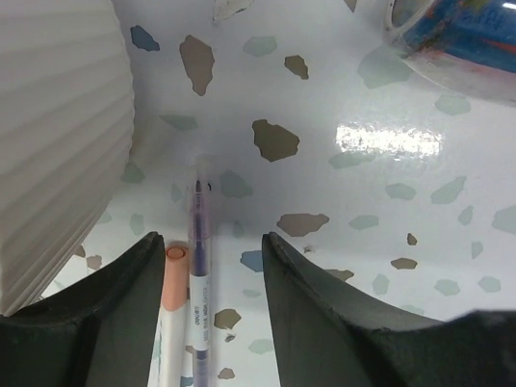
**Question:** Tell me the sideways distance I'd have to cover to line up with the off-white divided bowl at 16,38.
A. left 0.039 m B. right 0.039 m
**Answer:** A.

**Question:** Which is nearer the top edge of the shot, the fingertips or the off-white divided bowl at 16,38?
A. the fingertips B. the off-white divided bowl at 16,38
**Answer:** B.

